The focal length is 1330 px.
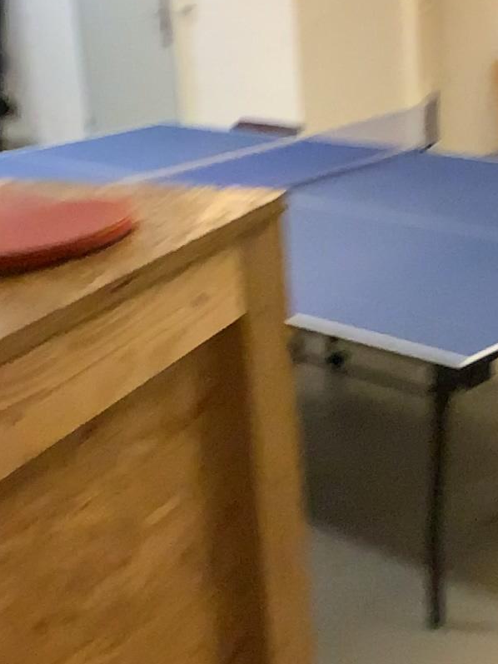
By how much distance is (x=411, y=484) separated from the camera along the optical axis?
364 cm

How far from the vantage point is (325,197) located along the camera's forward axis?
3460 mm

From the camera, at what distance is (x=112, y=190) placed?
0.87 m

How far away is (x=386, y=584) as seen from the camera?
3128mm

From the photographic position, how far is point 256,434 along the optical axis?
3.02ft

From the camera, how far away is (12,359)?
26.9 inches

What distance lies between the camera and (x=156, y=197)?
851 mm

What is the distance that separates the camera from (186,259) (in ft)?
2.64

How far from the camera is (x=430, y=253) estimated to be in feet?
9.92
